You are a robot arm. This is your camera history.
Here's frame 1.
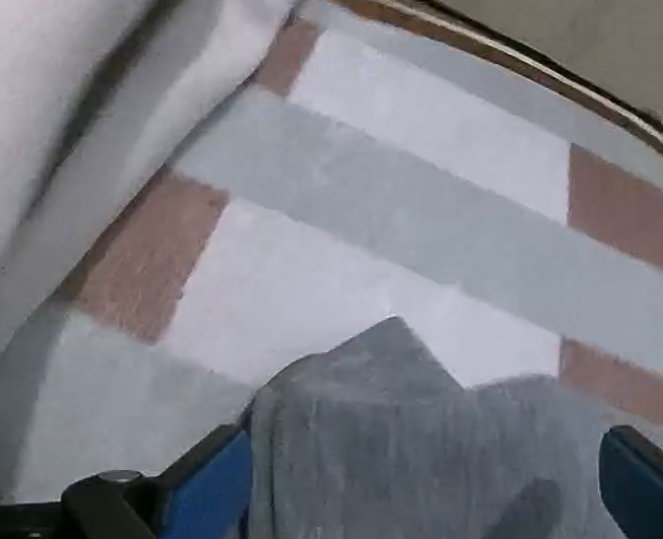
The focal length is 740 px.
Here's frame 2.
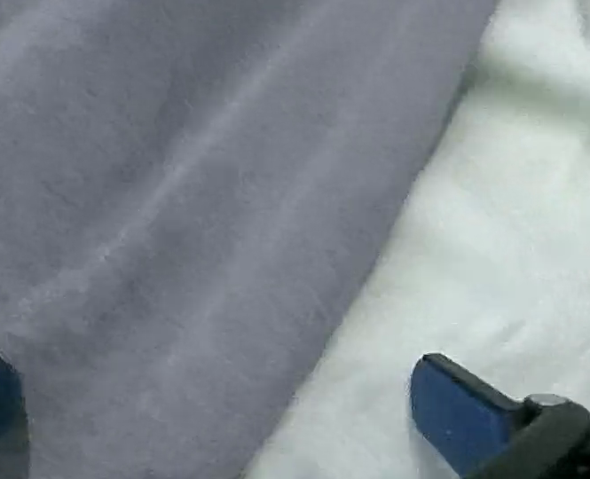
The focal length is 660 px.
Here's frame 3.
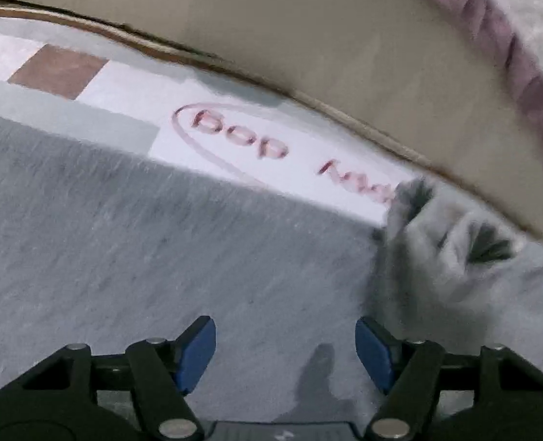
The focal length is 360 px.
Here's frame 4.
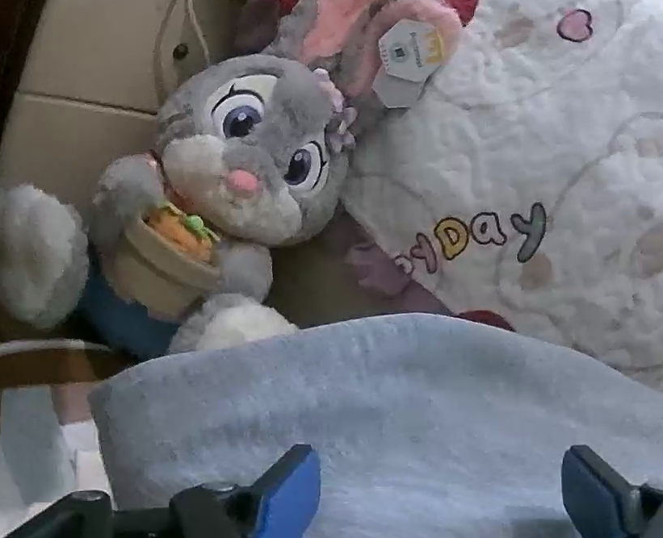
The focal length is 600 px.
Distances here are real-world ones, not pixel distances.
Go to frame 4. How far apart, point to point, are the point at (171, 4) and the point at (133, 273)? 26 centimetres
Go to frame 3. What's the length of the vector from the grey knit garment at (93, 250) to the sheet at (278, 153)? 18 centimetres
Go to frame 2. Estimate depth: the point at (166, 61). 22 centimetres
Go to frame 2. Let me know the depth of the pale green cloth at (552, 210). 23 centimetres
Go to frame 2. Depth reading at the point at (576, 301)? 21 centimetres
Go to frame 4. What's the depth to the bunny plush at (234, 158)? 57 centimetres
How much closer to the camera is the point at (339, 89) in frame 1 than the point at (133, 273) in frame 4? 22 centimetres
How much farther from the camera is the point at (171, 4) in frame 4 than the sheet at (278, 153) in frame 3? 23 centimetres
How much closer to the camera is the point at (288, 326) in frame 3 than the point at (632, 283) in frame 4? 30 centimetres
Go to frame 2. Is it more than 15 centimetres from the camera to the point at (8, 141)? yep
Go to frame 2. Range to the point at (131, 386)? 17 centimetres
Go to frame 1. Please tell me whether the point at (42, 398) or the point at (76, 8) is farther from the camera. the point at (42, 398)
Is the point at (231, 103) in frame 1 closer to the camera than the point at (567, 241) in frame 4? yep
